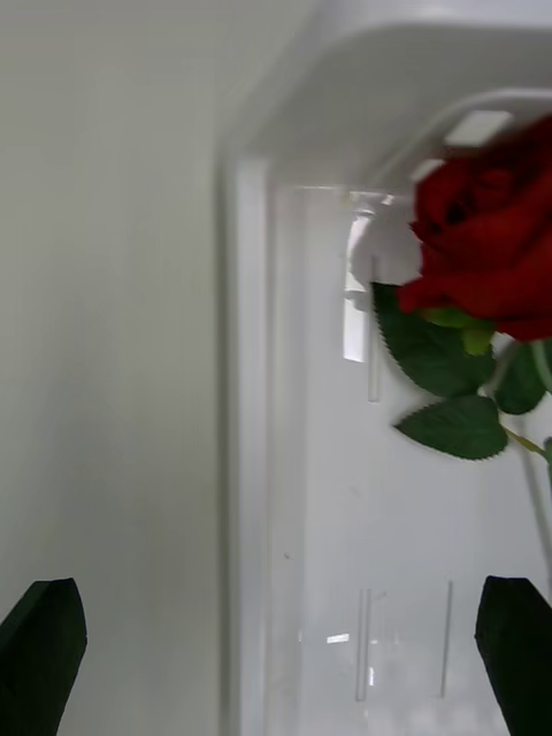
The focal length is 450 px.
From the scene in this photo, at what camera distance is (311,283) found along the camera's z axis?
0.230 m

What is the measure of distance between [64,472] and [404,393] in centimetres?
18.3

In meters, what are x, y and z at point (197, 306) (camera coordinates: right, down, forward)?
(-0.037, -0.032, 0.230)

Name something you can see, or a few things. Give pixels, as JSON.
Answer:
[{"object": "rose", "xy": [495, 252]}]

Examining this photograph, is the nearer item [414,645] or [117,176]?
[117,176]

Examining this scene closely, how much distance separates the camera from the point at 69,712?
255 millimetres

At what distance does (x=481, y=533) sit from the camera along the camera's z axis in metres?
0.250

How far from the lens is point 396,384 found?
238 mm

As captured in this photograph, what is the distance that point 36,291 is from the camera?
225 millimetres

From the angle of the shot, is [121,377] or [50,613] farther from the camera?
[121,377]

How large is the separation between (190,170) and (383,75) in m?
0.118

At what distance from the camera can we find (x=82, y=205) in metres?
0.221

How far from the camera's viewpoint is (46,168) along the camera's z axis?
0.714ft

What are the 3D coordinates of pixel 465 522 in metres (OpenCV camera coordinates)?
(0.108, 0.085, 0.249)

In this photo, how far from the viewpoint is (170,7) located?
212 millimetres

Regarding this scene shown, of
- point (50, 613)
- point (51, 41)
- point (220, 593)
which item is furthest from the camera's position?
point (220, 593)

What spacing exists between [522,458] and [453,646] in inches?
4.58

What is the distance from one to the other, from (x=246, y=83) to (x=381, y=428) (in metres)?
0.186
